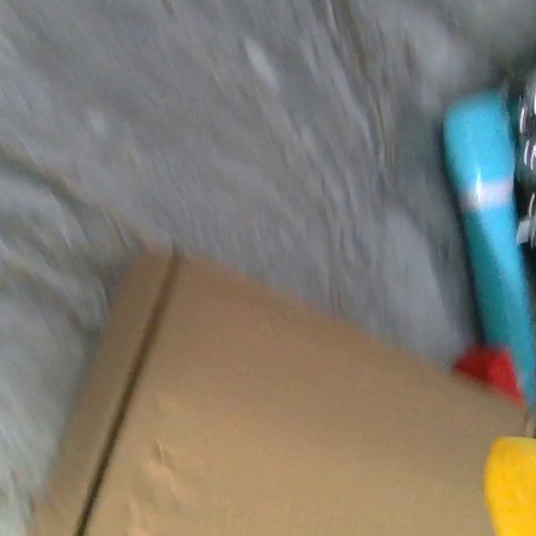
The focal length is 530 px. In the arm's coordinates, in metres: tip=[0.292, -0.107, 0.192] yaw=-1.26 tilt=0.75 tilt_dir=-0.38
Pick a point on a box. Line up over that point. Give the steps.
Box: pixel (255, 447)
Going straight down, the gripper lands at: (26, 383)
Error right in the picture ≈ 0.088 m
Error up in the picture ≈ -0.027 m
Picture right, in the arm's axes = (cos(yaw), sin(yaw)) = (cos(-1.26), sin(-1.26)) = (0.306, -0.952)
Picture up, in the arm's axes = (-sin(yaw), cos(yaw)) = (0.952, 0.306)
Move = error right * picture right + error up * picture up = 0.088 * (0.306, -0.952) + (-0.027) * (0.952, 0.306) = (0.001, -0.092) m
New position = tip + move = (0.292, -0.107) + (0.001, -0.092) = (0.293, -0.199) m
Distance to move = sqrt(0.001^2 + (-0.092)^2) = 0.092 m
Already lined up (within 0.02 m)? 0.092 >= 0.02, so no
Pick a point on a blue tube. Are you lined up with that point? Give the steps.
Blue tube: pixel (478, 130)
Going straight down, the gripper lands at: (26, 383)
Error right in the picture ≈ 0.285 m
Error up in the picture ≈ 0.163 m
Picture right, in the arm's axes = (cos(yaw), sin(yaw)) = (cos(-1.26), sin(-1.26)) = (0.306, -0.952)
Picture up, in the arm's axes = (-sin(yaw), cos(yaw)) = (0.952, 0.306)
Move = error right * picture right + error up * picture up = 0.285 * (0.306, -0.952) + 0.163 * (0.952, 0.306) = (0.242, -0.221) m
New position = tip + move = (0.292, -0.107) + (0.242, -0.221) = (0.534, -0.328) m
Distance to move = sqrt(0.242^2 + (-0.221)^2) = 0.328 m
Lined up (within 0.02 m)? 0.328 >= 0.02, so no
